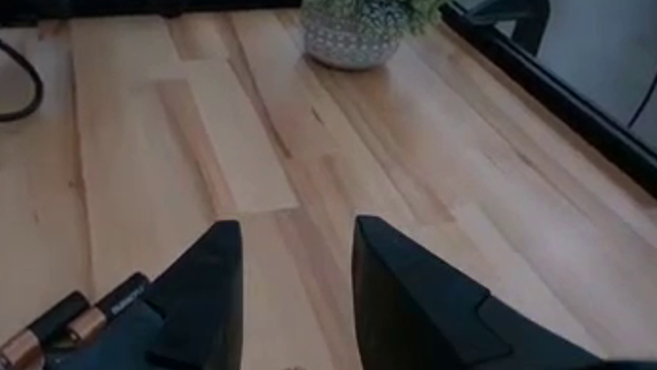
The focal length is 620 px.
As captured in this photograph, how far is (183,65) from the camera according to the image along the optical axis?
52.5 centimetres

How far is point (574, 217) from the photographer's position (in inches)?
17.42

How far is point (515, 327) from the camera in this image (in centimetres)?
7.2

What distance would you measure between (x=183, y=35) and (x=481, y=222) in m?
0.323

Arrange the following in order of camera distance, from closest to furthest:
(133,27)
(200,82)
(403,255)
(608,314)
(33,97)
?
(403,255) < (608,314) < (33,97) < (200,82) < (133,27)

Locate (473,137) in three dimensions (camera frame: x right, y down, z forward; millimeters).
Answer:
(109, -38, 501)

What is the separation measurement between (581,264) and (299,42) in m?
0.315

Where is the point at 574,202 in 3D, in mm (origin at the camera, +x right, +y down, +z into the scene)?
(164, 10, 456)

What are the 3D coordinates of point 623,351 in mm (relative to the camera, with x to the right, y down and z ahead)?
(151, 86, 357)

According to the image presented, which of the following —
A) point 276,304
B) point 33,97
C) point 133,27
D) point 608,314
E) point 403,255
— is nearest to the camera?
point 403,255

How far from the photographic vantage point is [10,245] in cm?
33.4

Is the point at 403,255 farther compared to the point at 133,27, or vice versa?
the point at 133,27

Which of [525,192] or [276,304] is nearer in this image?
[276,304]

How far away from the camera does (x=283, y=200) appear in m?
0.407

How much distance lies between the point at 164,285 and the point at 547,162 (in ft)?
1.481

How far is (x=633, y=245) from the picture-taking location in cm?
42.9

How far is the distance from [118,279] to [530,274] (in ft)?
0.785

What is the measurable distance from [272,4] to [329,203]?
1.033 feet

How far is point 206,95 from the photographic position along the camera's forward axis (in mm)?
491

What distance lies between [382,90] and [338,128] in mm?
77

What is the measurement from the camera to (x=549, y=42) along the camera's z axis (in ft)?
8.961

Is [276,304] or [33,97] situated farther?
[33,97]

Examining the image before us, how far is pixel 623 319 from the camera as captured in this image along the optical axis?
0.376 metres
